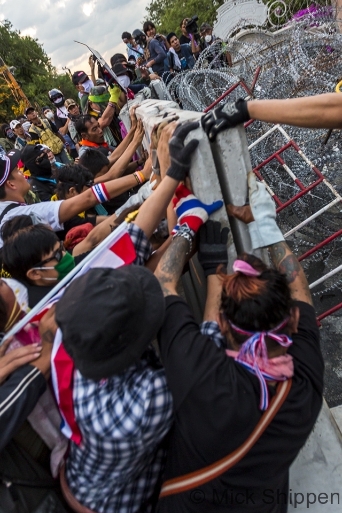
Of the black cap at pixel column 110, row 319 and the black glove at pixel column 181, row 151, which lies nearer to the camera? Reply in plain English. Of the black cap at pixel column 110, row 319 and the black glove at pixel column 181, row 151, the camera is closer to the black cap.
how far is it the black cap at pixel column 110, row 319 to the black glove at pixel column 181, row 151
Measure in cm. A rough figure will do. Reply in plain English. Measured point to point, the black cap at pixel column 110, row 319 and the black glove at pixel column 181, row 151 are 53 centimetres apart.
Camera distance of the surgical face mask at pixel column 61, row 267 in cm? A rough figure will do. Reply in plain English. The camera sees the surgical face mask at pixel column 61, row 267 at a depth of 121 centimetres.
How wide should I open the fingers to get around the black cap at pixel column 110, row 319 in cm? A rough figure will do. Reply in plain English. For the black cap at pixel column 110, row 319, the width is 21 centimetres.
